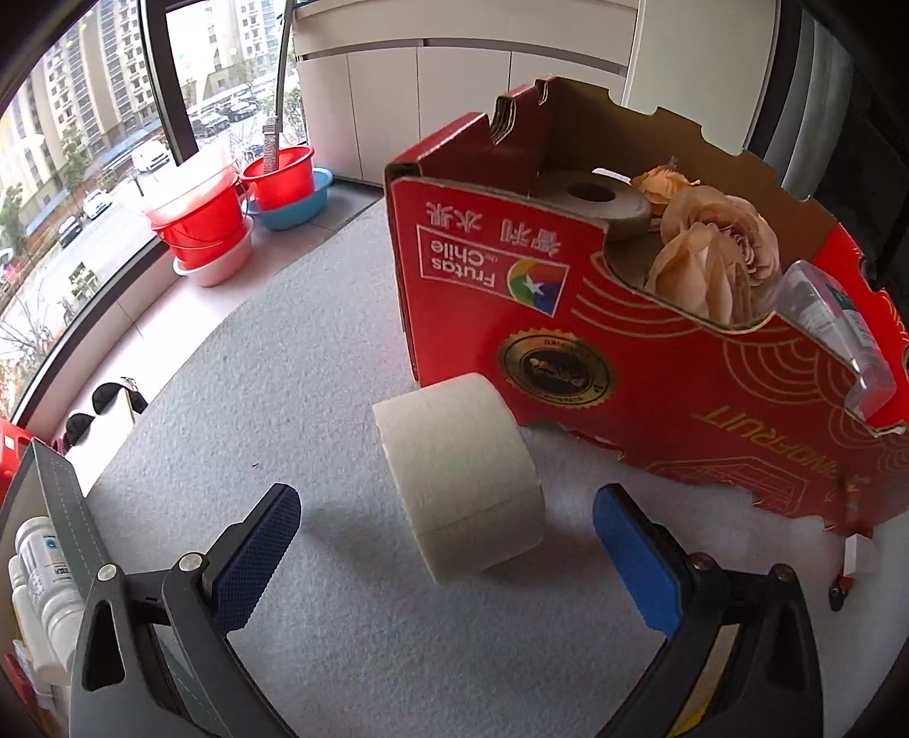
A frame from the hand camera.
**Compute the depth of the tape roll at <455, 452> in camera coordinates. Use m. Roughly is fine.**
About 0.07 m.

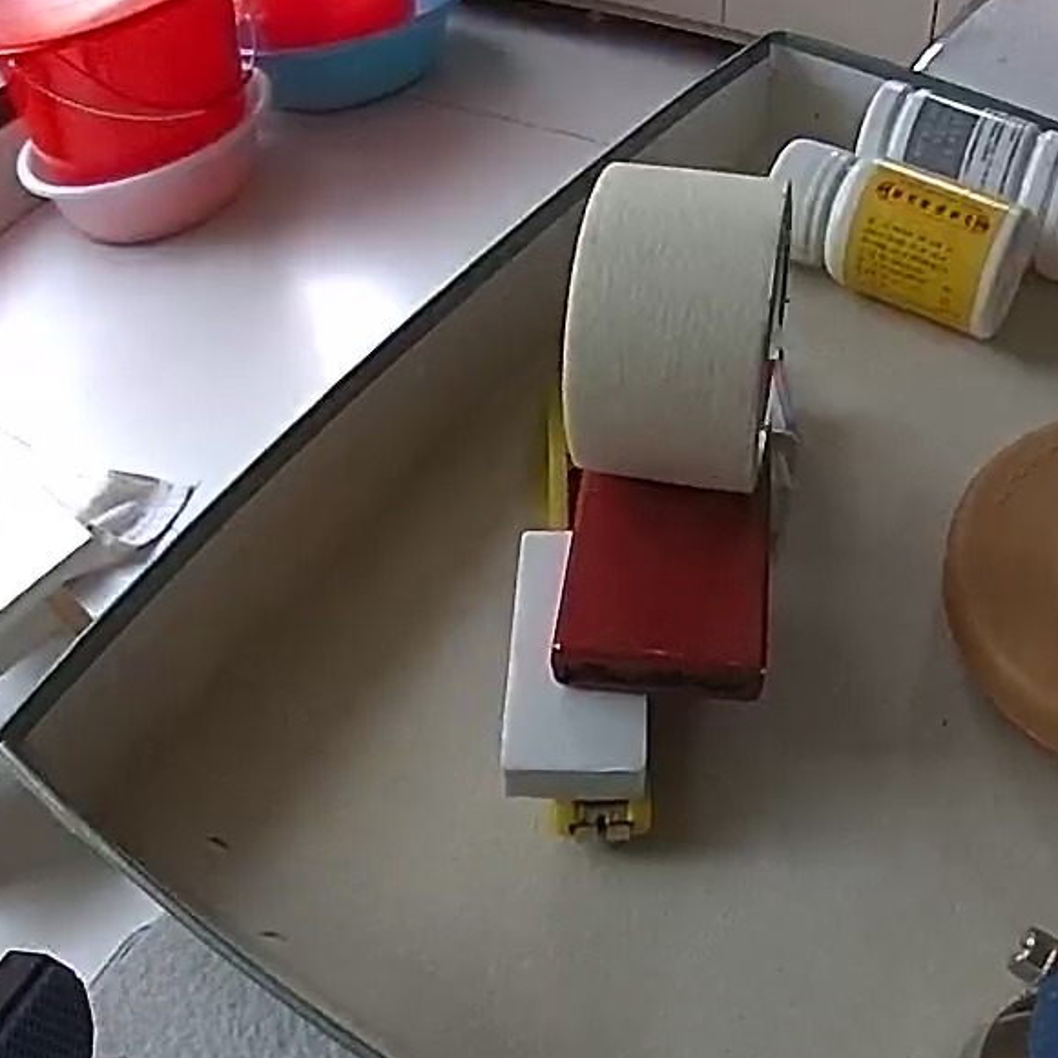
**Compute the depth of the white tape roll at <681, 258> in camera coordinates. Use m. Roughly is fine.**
About 0.17 m.

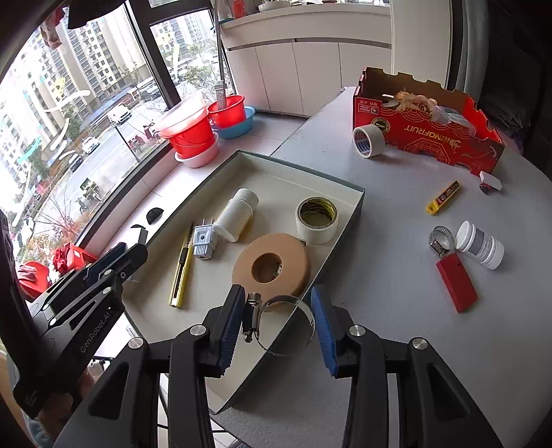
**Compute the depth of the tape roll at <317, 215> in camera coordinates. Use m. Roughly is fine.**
About 0.25 m.

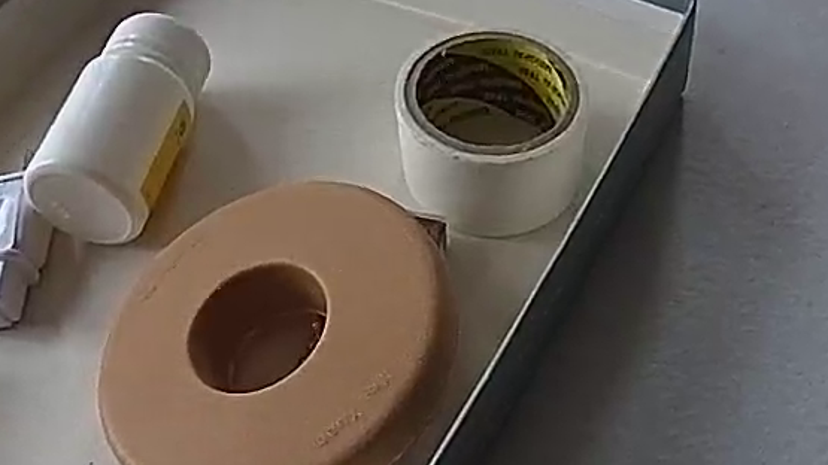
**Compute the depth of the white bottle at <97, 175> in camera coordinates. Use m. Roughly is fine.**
About 0.22 m.

